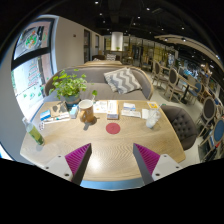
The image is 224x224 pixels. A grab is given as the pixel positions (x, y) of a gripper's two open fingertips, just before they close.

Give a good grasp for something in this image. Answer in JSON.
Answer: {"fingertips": [[79, 111], [94, 109]]}

